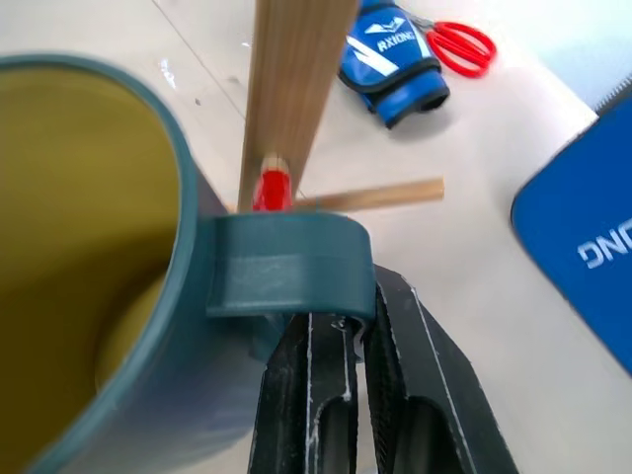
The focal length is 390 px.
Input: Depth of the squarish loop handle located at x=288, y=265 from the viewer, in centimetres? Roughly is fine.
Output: 7cm
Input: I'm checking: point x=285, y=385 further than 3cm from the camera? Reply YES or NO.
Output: YES
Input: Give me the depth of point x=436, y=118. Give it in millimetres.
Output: 354mm
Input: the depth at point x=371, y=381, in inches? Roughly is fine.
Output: 3in
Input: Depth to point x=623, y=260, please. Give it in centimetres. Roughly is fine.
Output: 26cm
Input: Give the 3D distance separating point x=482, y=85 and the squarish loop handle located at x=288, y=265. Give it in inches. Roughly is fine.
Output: 16in
